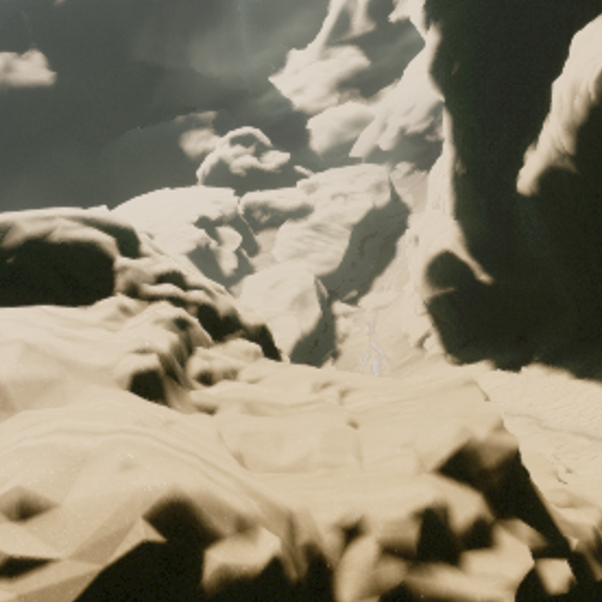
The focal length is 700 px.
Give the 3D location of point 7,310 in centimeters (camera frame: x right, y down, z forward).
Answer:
(-398, 18, 939)

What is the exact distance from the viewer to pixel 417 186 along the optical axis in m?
64.9

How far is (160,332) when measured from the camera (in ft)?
33.0

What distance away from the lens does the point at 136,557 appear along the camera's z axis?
4.76 m

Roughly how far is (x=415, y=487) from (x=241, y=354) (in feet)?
15.8

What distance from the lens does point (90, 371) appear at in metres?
8.48

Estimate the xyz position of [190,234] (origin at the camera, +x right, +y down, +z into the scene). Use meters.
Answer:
(-7.26, -3.98, 46.39)

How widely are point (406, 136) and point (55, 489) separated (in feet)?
221

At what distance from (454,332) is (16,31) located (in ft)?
223

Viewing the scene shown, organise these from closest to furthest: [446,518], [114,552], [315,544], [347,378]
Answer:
[114,552] < [315,544] < [446,518] < [347,378]

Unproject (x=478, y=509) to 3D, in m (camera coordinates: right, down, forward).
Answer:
(2.05, 2.44, 7.87)

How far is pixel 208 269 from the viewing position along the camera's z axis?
45.9 meters

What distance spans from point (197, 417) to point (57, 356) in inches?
74.1

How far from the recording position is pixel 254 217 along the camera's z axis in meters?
56.7

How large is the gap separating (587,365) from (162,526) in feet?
86.6

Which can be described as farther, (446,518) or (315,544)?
(446,518)

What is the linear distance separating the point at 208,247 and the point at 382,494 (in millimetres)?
40812

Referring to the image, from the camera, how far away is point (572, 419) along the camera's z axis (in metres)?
24.6

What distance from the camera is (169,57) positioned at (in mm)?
84093

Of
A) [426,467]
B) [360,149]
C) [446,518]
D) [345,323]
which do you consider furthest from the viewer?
[360,149]

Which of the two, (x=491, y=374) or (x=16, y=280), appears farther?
(x=491, y=374)

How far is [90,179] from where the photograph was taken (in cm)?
7369
